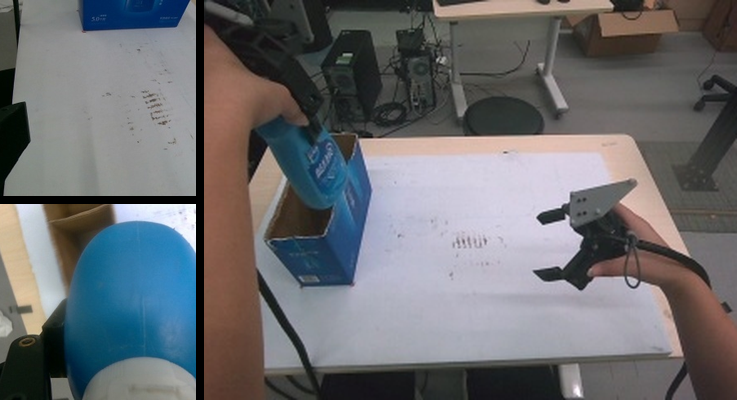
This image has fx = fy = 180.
Between the bottle at pixel (x=139, y=306) and the spot at (x=13, y=326), the one closer to the camera is the bottle at pixel (x=139, y=306).
The camera sees the spot at (x=73, y=372) at a depth of 7.1 centimeters.
The distance of the spot at (x=188, y=299) from the bottle at pixel (x=139, y=306) is about 1.9 centimeters.
Measured from the camera, the spot at (x=150, y=340) is 6.0 centimeters away.
In camera coordinates, the spot at (x=90, y=288) has a depth of 7.0 centimeters.
From the look of it, the spot at (x=188, y=299) is 6.4 centimeters from the camera.
The spot at (x=118, y=271) is at a depth of 6.8 centimeters.
